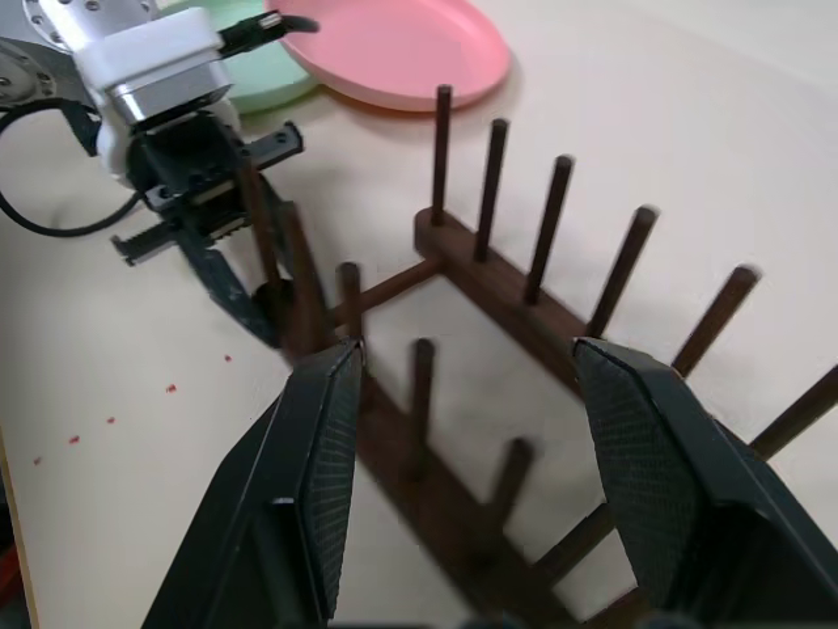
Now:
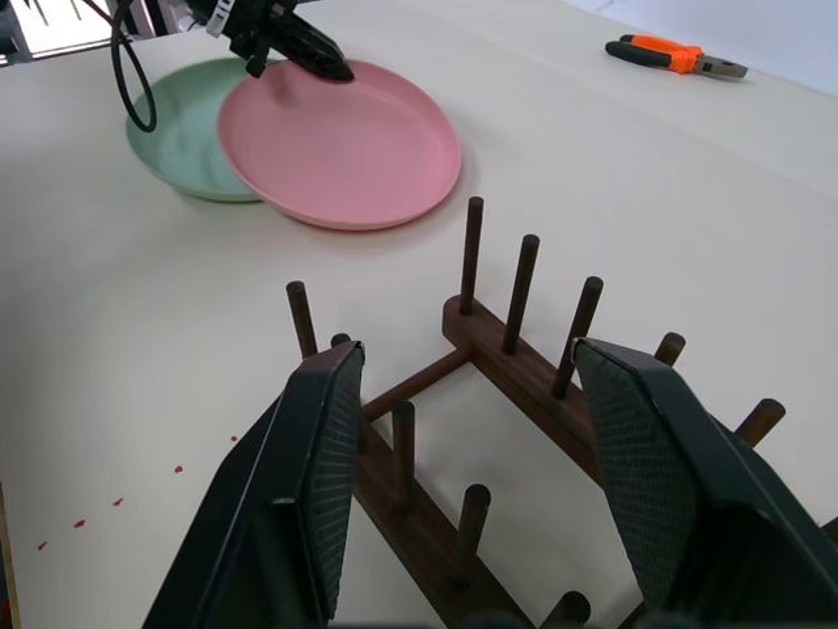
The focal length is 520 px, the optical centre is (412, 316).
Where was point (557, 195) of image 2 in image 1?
[539, 106]
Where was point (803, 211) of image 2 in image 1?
[798, 116]
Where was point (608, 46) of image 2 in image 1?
out of view
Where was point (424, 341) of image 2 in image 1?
[396, 254]
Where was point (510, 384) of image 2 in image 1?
[480, 293]
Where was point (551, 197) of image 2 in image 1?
[533, 107]
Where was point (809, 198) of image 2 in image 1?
[807, 102]
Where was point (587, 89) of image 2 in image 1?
out of view
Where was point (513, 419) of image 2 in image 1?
[484, 328]
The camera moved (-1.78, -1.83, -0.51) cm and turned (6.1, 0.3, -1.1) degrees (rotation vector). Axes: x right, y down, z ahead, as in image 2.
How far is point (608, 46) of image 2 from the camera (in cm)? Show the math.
In image 1: out of view, so can't triangulate
Depth ≈ 57.5 cm
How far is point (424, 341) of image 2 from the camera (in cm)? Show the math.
In image 1: (396, 254)
Lens distortion: small
Corrected for the turn = (396, 254) rotated by (-6.1, -0.3, 1.1) degrees = (394, 309)
Shift in y = 309 - 341 = -32 px
Pixels from centre = 309 - 316 = -7 px
Depth = (focal length * move down - pixels from centre * move ahead) / shift = (520 * (-1.83) - (-7) * (-0.51)) / (-32) = (-951.6 - 3.57) / (-32) = -955.17 / (-32) = 29.8 cm
